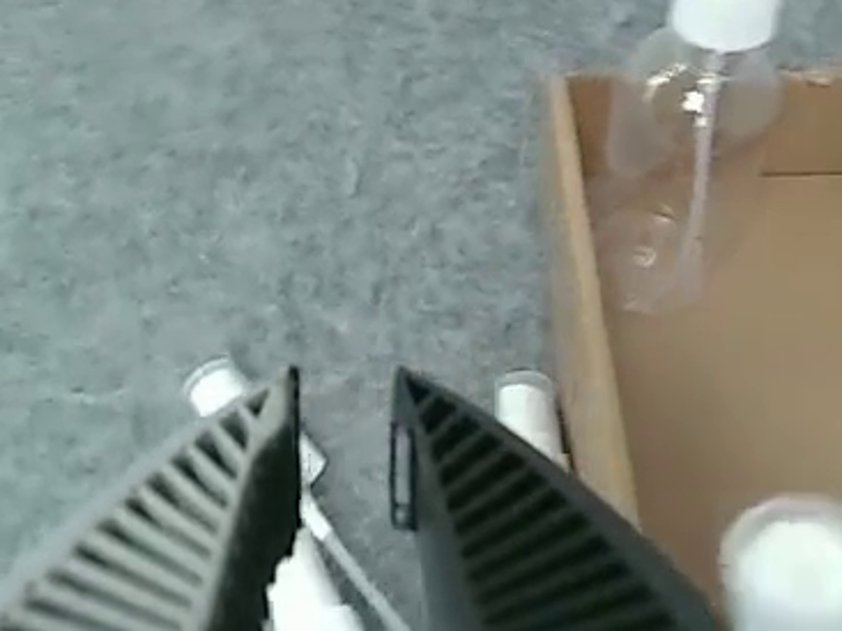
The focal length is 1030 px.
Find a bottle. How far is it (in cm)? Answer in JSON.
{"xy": [693, 95], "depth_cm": 28.7}
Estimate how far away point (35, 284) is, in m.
0.34
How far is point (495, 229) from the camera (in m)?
0.36
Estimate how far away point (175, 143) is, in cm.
38.0
